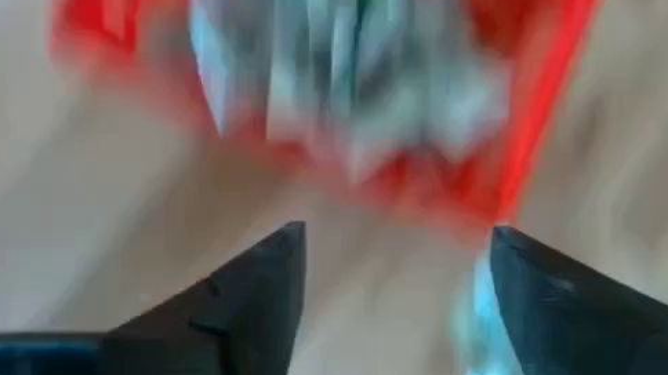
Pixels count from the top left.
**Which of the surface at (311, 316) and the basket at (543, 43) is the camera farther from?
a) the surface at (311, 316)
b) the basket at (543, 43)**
a

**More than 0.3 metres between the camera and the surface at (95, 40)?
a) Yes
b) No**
b

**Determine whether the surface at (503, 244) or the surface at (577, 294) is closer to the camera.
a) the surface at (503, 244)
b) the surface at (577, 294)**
b

